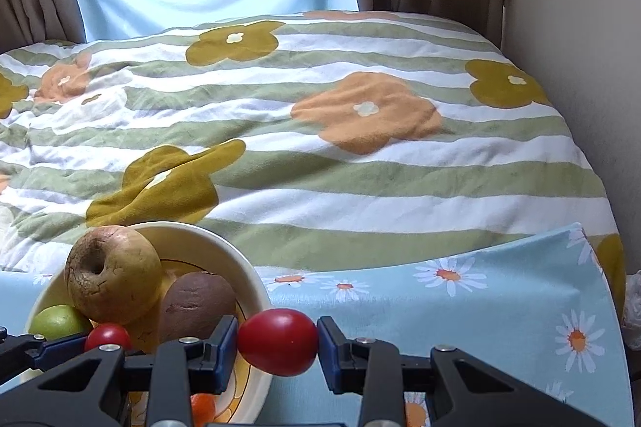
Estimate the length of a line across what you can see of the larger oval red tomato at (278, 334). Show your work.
Real span ≈ 2.6 cm
Edges: (278, 308), (278, 376)
Apparent span = 376 − 308 = 68 px
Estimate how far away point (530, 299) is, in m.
0.230
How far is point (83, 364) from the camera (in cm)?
8.0
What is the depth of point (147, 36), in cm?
101.4
